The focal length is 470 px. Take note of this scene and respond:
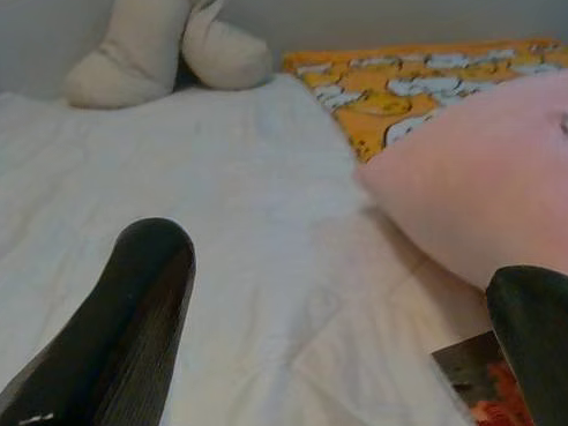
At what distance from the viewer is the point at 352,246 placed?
49.0cm

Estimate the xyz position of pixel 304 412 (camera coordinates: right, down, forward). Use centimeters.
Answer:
(1.4, 13.5, 31.3)

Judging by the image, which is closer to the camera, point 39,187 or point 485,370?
point 485,370

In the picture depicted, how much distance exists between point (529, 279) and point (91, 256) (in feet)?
1.632

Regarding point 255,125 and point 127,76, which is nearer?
point 255,125

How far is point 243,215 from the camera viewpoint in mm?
575

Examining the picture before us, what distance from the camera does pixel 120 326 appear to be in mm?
67

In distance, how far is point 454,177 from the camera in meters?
0.357

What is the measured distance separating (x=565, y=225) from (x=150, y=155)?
65.1cm

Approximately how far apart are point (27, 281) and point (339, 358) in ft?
1.079

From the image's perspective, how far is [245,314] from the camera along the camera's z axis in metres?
0.408

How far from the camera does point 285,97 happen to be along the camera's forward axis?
1033mm

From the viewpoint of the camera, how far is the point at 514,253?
0.285 m

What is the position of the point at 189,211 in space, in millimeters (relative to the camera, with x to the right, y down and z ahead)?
(-115, 0, 594)

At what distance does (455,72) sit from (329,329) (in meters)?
0.898

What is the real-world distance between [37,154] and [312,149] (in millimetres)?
477

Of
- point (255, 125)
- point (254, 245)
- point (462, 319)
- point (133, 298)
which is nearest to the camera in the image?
point (133, 298)

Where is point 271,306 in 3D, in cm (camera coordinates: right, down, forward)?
(-1.0, 8.3, 41.4)

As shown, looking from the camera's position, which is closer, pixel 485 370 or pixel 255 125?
pixel 485 370

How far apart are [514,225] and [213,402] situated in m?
0.233

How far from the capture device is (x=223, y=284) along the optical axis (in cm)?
45.1

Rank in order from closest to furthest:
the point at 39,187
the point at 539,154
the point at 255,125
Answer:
the point at 539,154, the point at 39,187, the point at 255,125

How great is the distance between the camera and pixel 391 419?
301 mm
